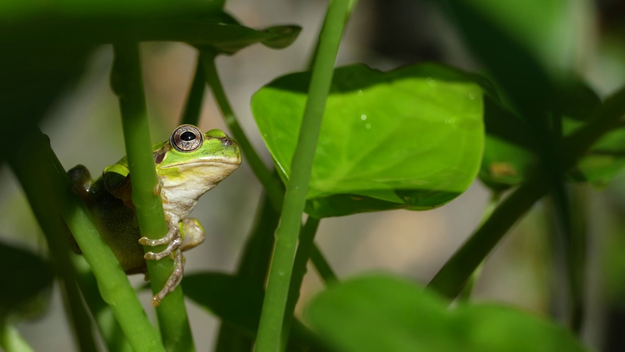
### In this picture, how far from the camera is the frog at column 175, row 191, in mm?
150

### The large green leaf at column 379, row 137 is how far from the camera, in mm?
122

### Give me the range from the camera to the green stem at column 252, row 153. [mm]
120

